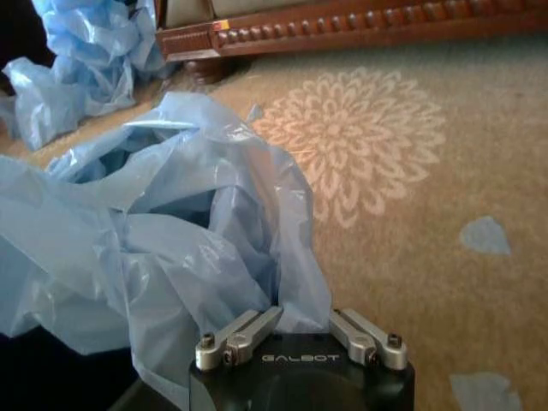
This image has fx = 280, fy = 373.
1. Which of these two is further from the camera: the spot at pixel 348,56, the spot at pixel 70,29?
the spot at pixel 70,29
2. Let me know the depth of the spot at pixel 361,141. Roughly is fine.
59 centimetres
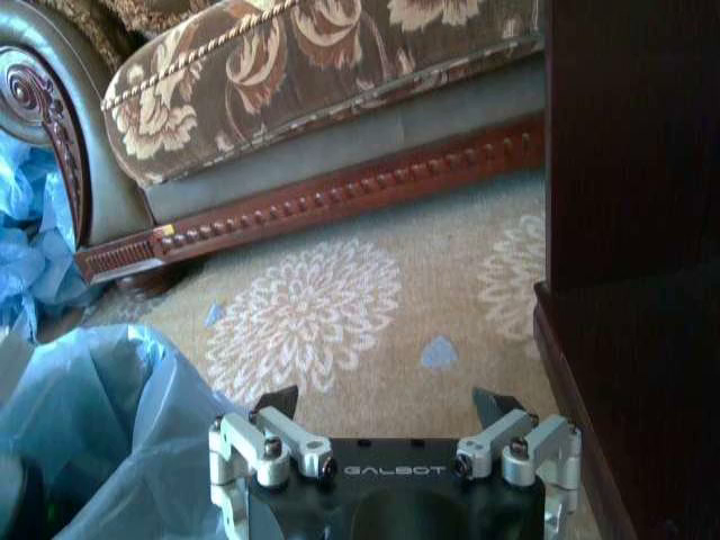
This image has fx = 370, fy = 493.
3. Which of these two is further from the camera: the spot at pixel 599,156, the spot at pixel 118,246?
the spot at pixel 118,246
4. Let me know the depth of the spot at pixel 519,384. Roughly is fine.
53 centimetres
